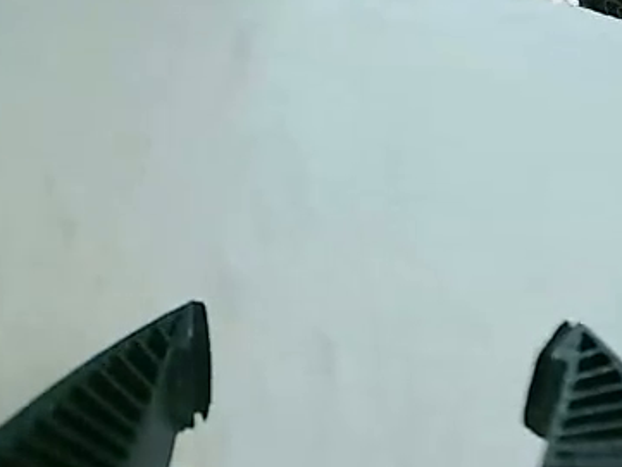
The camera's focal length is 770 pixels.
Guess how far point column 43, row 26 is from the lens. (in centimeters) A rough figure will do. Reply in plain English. Measured from the camera, point column 43, row 26 is 34 centimetres away.
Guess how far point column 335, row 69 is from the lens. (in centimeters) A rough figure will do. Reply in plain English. Measured from the camera, point column 335, row 69 is 39 centimetres away.
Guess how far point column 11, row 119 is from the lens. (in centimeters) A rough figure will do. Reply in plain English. Measured from the camera, point column 11, row 119 is 30 centimetres away.
